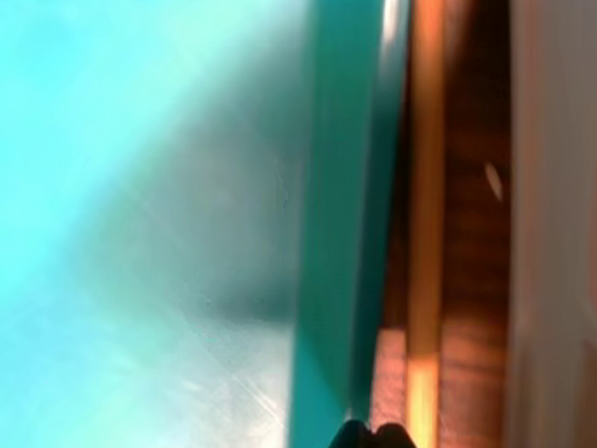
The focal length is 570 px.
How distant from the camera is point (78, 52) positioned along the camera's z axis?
11.0 centimetres

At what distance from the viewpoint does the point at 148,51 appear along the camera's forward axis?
0.108 m

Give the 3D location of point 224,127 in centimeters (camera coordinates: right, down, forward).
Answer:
(-1.4, -1.8, 11.1)

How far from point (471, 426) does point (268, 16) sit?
3.68 inches

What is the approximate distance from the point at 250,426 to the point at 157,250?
0.139 feet

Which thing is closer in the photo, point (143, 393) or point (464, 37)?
point (464, 37)

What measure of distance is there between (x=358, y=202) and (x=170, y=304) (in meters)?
0.044

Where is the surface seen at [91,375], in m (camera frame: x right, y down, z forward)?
(-0.043, 0.032, 0.124)

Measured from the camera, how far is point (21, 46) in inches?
4.36

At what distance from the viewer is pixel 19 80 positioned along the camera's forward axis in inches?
4.42

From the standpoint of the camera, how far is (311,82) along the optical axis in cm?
10.7

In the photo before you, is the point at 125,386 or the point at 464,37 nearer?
the point at 464,37

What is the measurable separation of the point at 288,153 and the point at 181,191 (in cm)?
2.2

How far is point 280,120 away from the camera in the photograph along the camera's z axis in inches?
4.30

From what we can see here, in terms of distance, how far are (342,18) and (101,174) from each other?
0.055 metres

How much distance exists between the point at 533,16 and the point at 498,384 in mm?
74

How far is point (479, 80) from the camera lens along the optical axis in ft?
0.341

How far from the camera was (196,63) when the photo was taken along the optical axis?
0.355 ft

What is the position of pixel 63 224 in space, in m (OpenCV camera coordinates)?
(-0.046, 0.000, 0.118)

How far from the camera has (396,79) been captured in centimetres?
10.5
